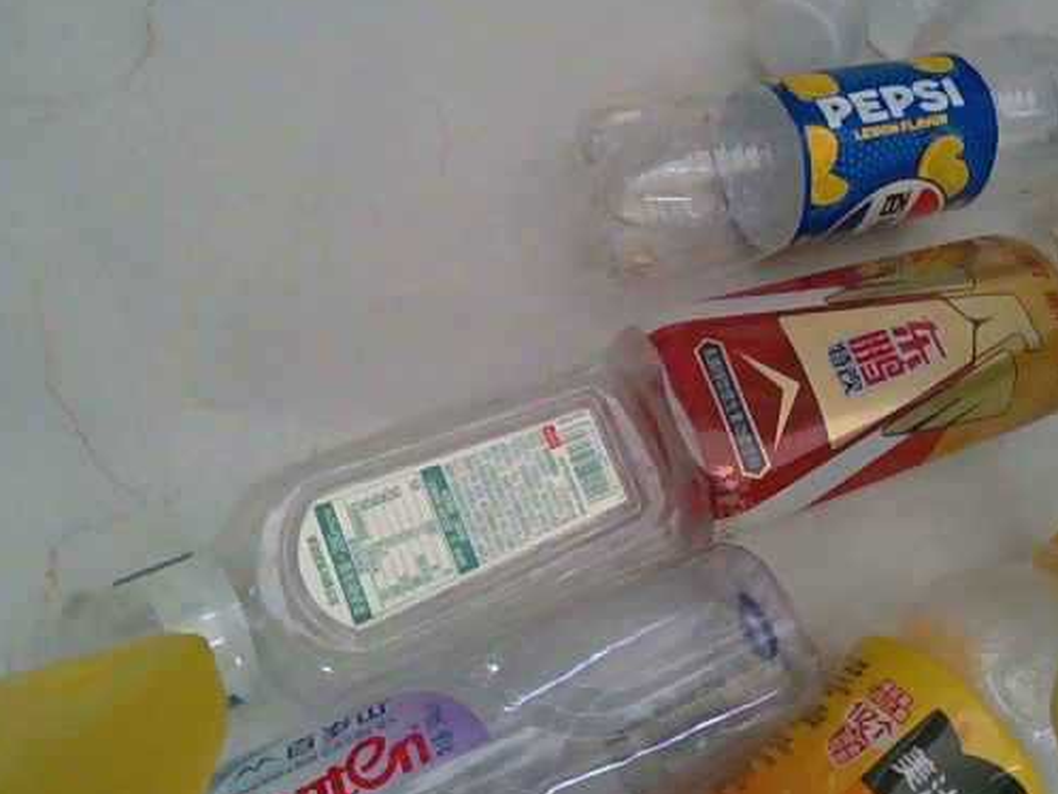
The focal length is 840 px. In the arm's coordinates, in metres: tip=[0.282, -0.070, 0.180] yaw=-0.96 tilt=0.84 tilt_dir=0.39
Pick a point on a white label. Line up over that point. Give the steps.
White label: at (390, 539)
Spot straight below the gripper: (521, 681)
Gap right in the image ≈ -0.033 m
Gap up in the image ≈ 0.031 m
Image right, in the arm's axes = (cos(yaw), sin(yaw)) = (cos(-0.96), sin(-0.96)) = (0.574, -0.819)
Image up, in the arm's axes = (-sin(yaw), cos(yaw)) = (0.819, 0.574)
Move = gap right × image right + gap up × image up = -0.033 × (0.574, -0.819) + 0.031 × (0.819, 0.574) = (0.006, 0.045) m
New position = tip + move = (0.282, -0.070) + (0.006, 0.045) = (0.288, -0.025) m
Distance to move = √(0.006² + 0.045²) = 0.045 m
Already lined up (within 0.02 m)? 0.045 ≥ 0.02, so no
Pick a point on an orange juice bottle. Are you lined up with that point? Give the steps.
Orange juice bottle: at (924, 767)
Spot straight below the gripper: (521, 681)
Gap right in the image ≈ 0.098 m
Gap up in the image ≈ -0.022 m
Image right, in the arm's axes = (cos(yaw), sin(yaw)) = (cos(-0.96), sin(-0.96)) = (0.574, -0.819)
Image up, in the arm's axes = (-sin(yaw), cos(yaw)) = (0.819, 0.574)
Move = gap right × image right + gap up × image up = 0.098 × (0.574, -0.819) + (-0.022) × (0.819, 0.574) = (0.038, -0.093) m
New position = tip + move = (0.282, -0.070) + (0.038, -0.093) = (0.320, -0.163) m
Distance to move = √(0.038² + (-0.093)²) = 0.100 m
Lined up (within 0.02 m)? 0.100 ≥ 0.02, so no
